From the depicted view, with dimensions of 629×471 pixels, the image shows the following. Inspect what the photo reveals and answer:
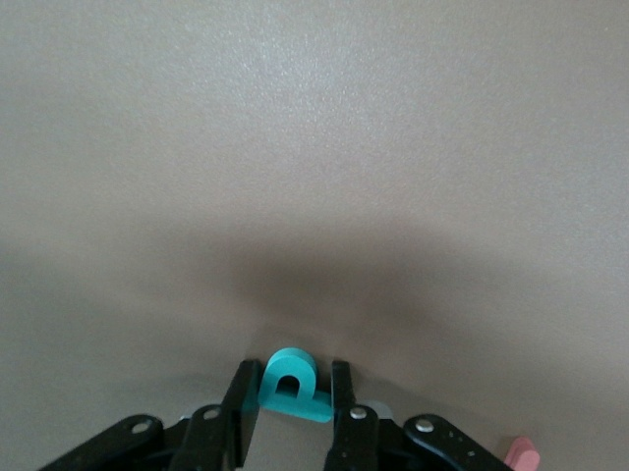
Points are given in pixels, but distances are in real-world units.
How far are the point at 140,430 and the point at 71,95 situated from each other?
0.398 ft

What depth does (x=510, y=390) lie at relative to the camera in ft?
0.528

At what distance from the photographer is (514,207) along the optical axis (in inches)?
5.79

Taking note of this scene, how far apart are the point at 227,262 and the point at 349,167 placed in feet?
0.199

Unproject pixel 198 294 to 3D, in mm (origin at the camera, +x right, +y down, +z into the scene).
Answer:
(-49, 22, 155)

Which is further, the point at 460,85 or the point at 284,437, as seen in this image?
the point at 284,437

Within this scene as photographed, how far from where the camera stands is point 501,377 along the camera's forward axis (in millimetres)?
160

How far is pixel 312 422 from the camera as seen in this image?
16.4cm

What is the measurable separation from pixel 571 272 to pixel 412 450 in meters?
0.100

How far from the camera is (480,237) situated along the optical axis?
0.490 feet

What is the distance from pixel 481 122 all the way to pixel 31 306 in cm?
19.4

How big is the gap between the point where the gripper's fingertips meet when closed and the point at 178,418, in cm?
5.3

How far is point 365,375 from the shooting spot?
0.160 m

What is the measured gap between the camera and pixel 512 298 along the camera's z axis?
154mm

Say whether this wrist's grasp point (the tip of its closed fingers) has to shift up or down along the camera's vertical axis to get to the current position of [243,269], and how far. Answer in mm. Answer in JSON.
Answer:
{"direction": "up", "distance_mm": 50}

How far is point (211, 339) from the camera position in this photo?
158mm

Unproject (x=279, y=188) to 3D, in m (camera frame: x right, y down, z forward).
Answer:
(-0.015, -0.020, 0.147)

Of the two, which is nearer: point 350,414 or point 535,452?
point 350,414

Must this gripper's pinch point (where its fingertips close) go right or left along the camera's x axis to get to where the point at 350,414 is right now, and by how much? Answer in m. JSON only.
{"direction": "right", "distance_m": 0.020}

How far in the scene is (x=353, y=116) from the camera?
142mm

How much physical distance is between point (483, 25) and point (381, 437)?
14.4 centimetres

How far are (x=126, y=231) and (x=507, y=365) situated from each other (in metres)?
0.166

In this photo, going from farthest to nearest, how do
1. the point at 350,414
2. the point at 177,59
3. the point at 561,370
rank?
1. the point at 561,370
2. the point at 177,59
3. the point at 350,414

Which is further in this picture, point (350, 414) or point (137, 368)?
point (137, 368)

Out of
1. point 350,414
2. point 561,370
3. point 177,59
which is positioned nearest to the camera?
point 350,414

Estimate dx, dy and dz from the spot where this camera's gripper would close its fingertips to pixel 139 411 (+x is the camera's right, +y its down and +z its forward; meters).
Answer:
(-0.067, 0.013, 0.000)

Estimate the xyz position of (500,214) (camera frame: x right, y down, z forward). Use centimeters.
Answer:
(7.1, -1.0, 14.8)
